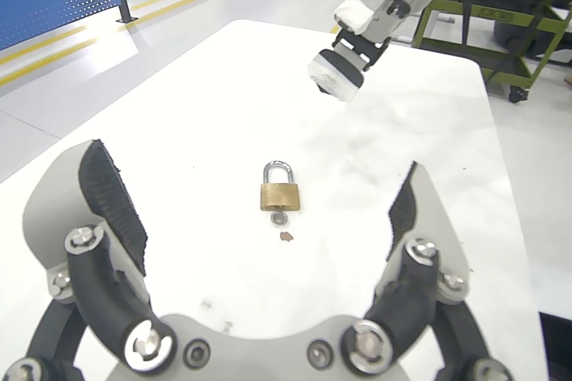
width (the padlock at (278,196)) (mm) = 41
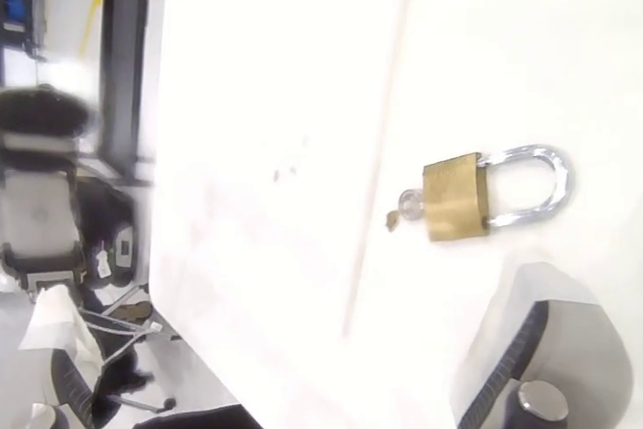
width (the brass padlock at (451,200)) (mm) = 44
